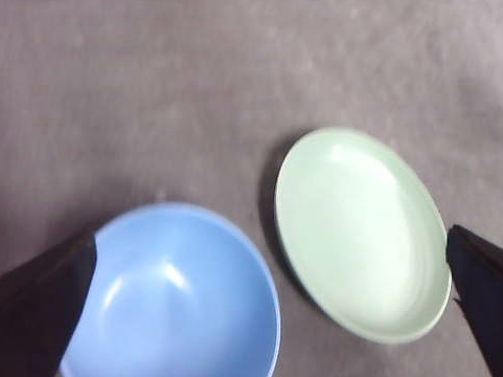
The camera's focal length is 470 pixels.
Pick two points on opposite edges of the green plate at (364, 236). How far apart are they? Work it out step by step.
Real size ≈ 20.2 cm
Edges: (306, 135), (421, 336)
Size in pixels = √((421 - 306)² + (336 - 135)²) = 232 px
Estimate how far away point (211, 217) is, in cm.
33.8
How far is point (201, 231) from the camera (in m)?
0.34
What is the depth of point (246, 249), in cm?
33.9
